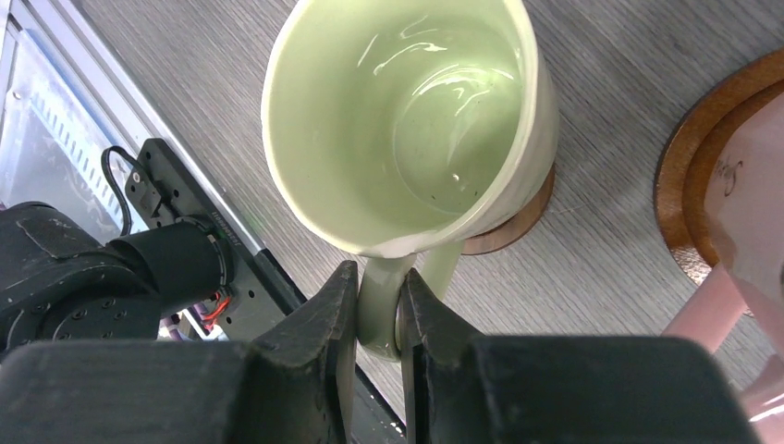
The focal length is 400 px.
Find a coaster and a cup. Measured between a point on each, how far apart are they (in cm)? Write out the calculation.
Coaster: at (753, 87), depth ≈ 14.4 cm
Cup: at (410, 106), depth ≈ 16.4 cm
Difference across the image ≈ 12.4 cm
Depth difference = 16.4 − 14.4 = 2.0 cm
Distance = √(difference across the image² + depth difference²) = √(12.4² + 2.0²) = 12.6 cm
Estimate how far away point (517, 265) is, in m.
0.210
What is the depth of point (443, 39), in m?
0.145
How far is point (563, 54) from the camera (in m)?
0.178
